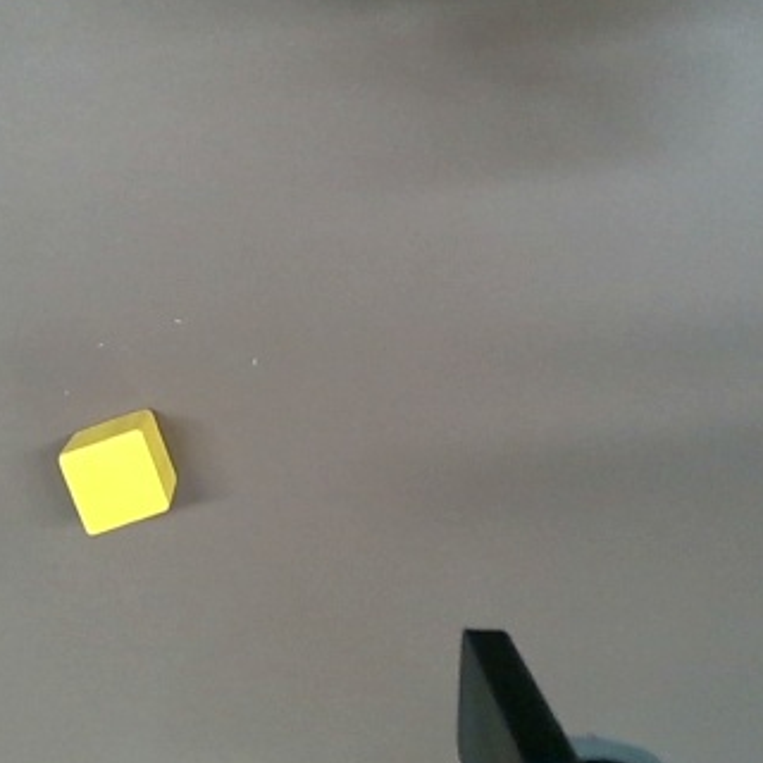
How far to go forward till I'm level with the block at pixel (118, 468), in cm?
I'd say 32.7 cm.

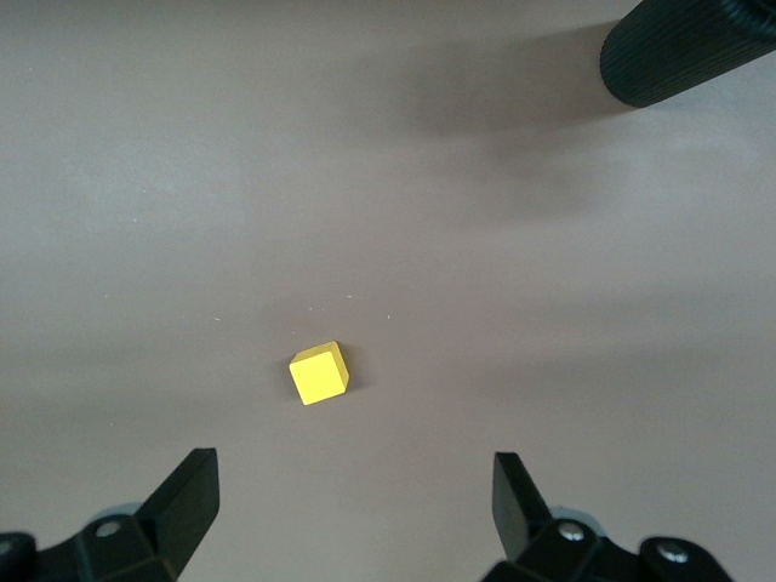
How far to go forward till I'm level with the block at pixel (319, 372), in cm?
I'd say 32.8 cm.

